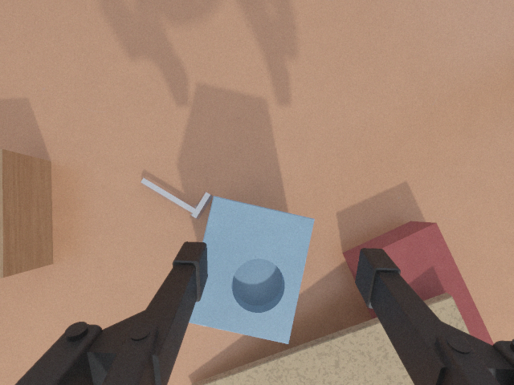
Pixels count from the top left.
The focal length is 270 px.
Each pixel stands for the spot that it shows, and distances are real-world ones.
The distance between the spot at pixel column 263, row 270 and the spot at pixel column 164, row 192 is 4.1 inches.
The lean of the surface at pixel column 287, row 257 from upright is 90 deg.
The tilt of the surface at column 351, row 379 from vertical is 78 deg.
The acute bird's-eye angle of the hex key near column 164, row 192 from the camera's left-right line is 31 deg.
